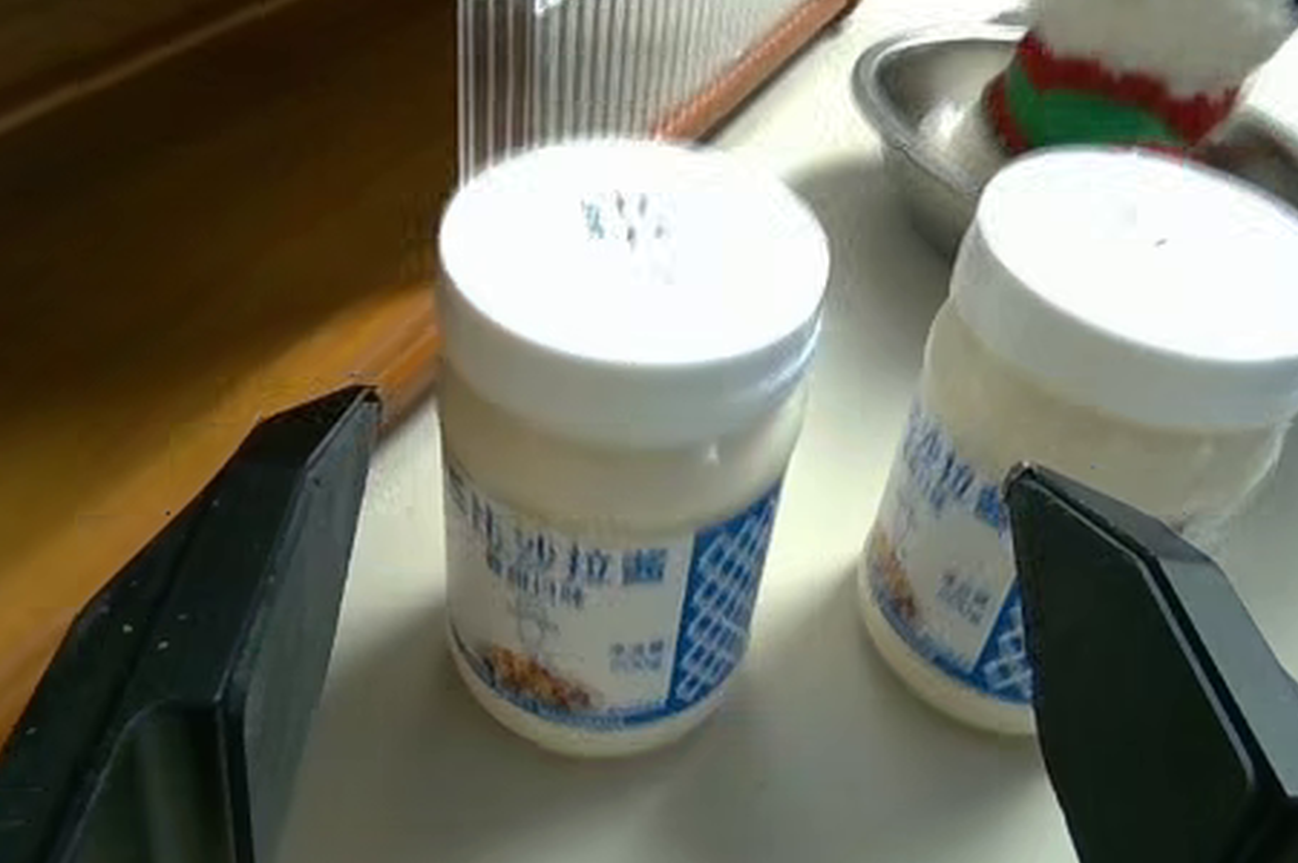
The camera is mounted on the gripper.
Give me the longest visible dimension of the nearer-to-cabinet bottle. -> 0.103 m
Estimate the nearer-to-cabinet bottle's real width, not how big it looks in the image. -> 0.052 m
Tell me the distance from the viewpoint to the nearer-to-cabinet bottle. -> 0.153 m
